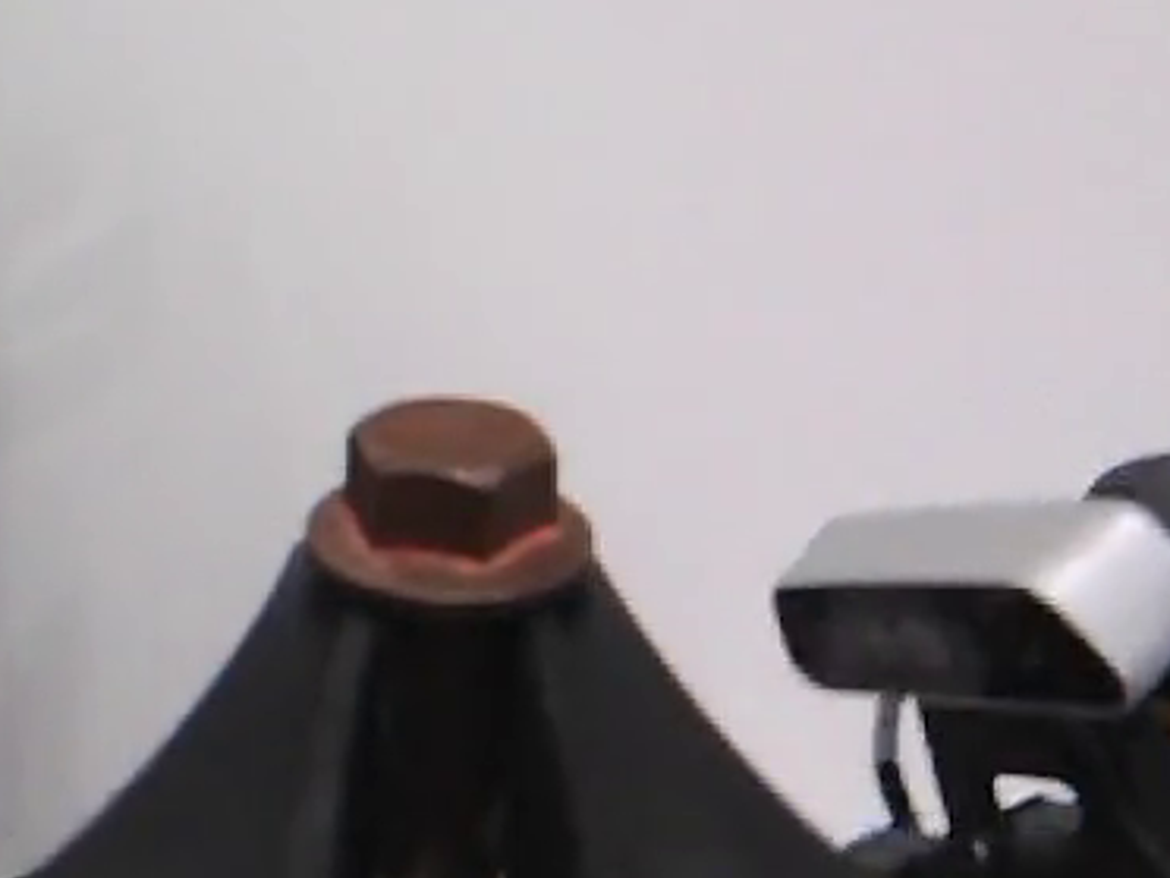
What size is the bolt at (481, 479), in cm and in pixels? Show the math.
Actual span ≈ 1.4 cm
Opposite edges: (347, 479), (555, 479)
Apparent span = 555 - 347 = 208 px
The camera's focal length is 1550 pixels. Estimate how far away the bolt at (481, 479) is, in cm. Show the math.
Depth = focal length × actual span / apparent span = 1550 × 1.4 / 208 = 10.4 cm
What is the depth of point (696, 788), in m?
0.08
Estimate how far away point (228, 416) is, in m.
1.19
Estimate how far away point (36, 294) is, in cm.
137.3
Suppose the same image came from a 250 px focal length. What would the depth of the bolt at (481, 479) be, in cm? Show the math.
Depth = focal length × actual span / apparent span = 250 × 1.4 / 208 = 1.7 cm
